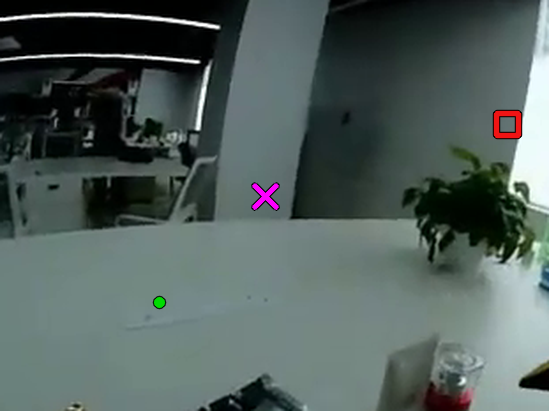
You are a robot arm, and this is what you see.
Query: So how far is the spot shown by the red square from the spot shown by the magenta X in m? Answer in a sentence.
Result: The distance is about 2.00 m.
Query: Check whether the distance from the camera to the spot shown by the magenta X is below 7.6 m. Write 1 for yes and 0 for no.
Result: 1
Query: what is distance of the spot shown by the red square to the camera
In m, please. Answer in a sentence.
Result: The camera is 2.20 m from the spot shown by the red square.
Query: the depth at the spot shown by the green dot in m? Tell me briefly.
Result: Estimated at 0.66 m.
